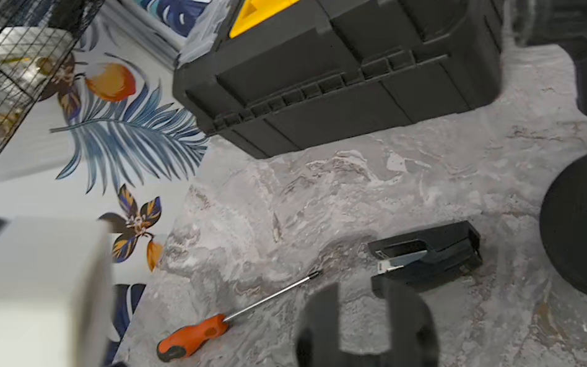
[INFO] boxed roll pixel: not in frame
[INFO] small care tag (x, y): small care tag not visible
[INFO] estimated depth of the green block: not found
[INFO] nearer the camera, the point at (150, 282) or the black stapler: the black stapler
